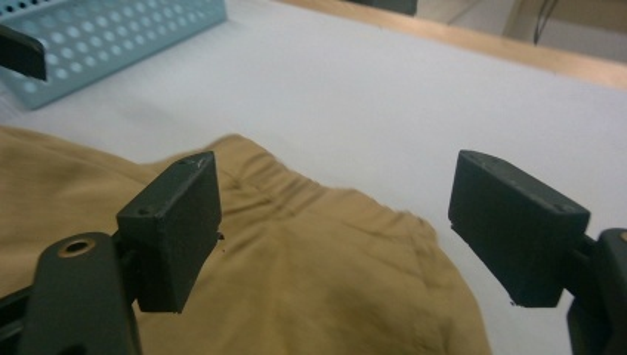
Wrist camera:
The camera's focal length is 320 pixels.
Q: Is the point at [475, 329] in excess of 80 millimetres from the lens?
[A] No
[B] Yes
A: [B]
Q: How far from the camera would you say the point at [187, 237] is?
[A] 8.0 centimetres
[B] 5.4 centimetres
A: [A]
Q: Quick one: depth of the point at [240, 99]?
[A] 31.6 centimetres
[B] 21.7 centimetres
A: [A]
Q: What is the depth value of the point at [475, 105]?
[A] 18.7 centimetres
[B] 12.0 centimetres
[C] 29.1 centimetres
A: [C]
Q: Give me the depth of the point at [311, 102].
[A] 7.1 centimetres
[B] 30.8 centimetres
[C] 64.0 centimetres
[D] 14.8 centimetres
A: [B]
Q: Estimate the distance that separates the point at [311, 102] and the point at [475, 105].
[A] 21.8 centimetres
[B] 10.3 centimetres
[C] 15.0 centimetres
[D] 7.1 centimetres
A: [C]
